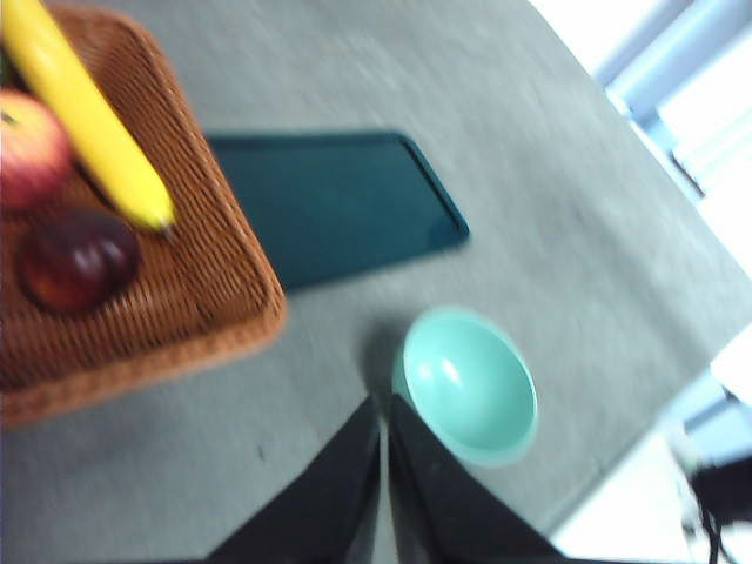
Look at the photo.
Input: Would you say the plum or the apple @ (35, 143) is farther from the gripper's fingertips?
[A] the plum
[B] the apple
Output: [B]
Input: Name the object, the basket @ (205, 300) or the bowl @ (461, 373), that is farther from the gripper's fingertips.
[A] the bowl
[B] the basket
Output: [A]
